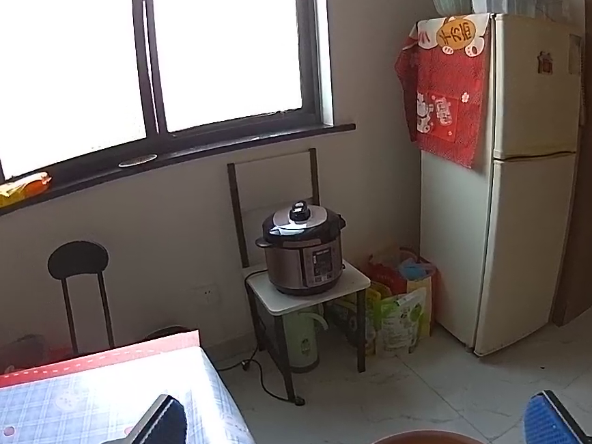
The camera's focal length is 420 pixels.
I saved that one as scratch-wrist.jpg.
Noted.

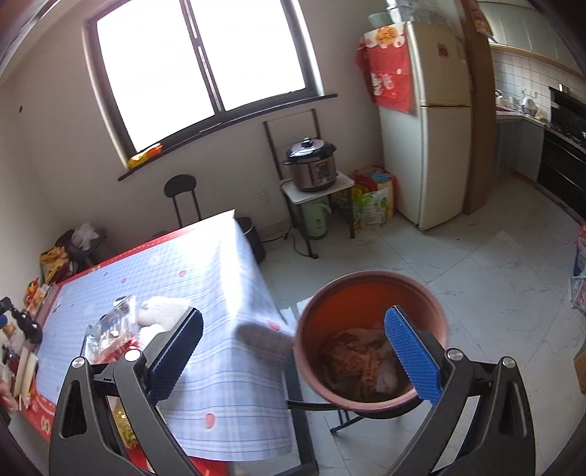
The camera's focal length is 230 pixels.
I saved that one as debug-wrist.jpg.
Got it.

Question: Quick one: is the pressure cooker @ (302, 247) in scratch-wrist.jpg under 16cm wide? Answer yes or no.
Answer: no

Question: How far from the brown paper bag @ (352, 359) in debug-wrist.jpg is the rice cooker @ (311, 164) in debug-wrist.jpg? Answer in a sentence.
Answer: It's about 100cm.

